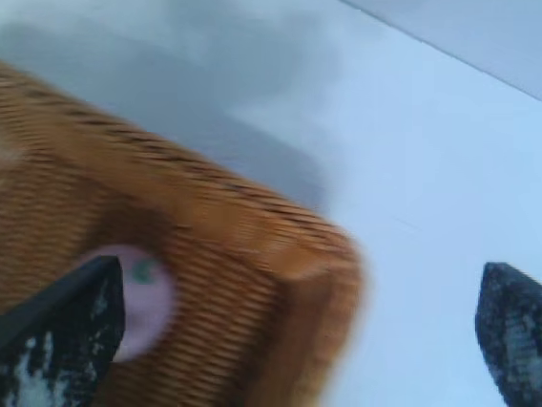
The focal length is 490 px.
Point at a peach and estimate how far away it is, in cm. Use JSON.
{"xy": [146, 302], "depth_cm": 30.6}
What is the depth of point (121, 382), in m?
0.31
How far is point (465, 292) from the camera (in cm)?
31.6
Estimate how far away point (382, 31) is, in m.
0.35
